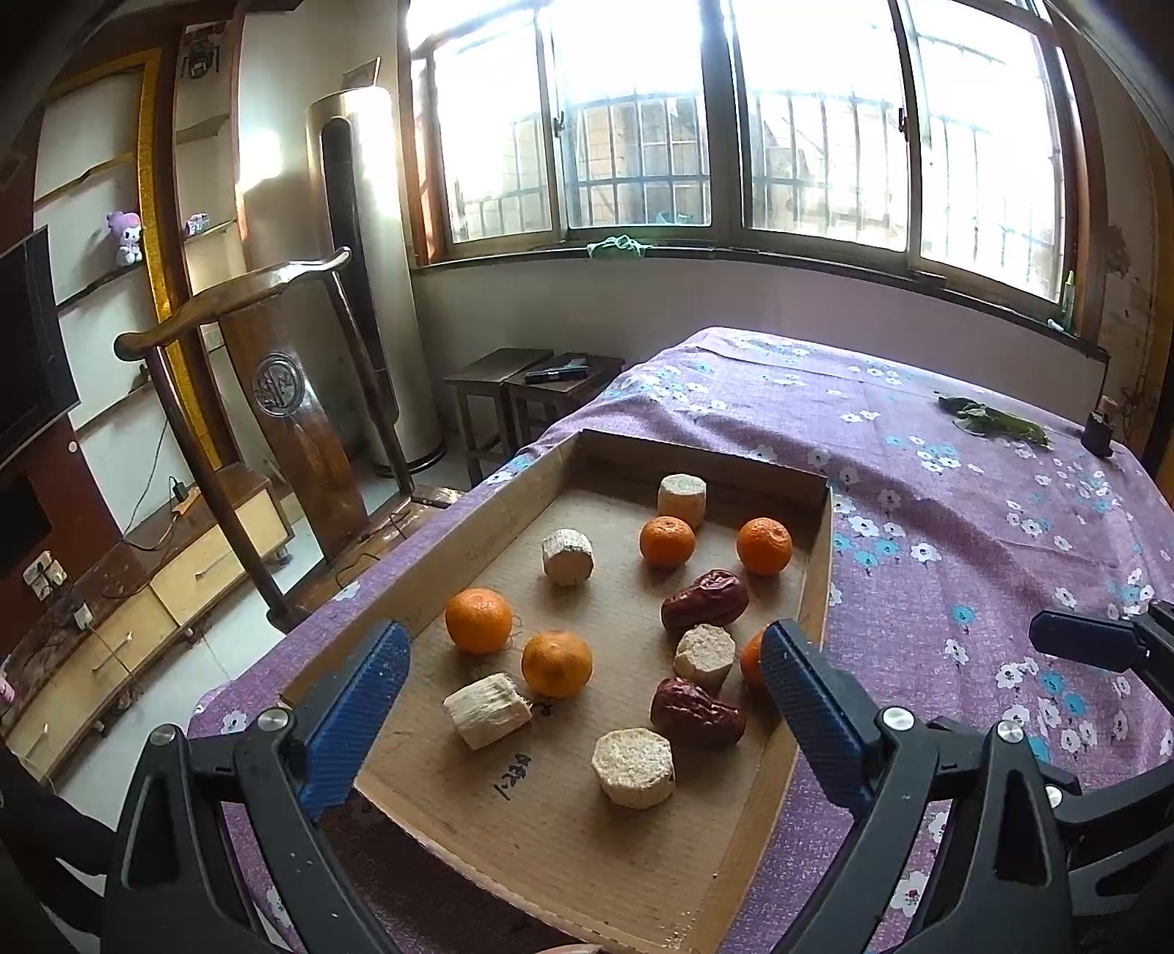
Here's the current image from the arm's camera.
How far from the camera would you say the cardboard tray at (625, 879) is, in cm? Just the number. 13.1
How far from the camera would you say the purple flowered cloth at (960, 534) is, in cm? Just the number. 26.5
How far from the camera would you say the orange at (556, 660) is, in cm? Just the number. 19.3
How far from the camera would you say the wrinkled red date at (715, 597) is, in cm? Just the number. 22.4
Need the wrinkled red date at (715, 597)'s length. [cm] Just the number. 4.7
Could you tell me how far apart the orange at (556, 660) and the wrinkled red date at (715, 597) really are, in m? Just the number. 0.089
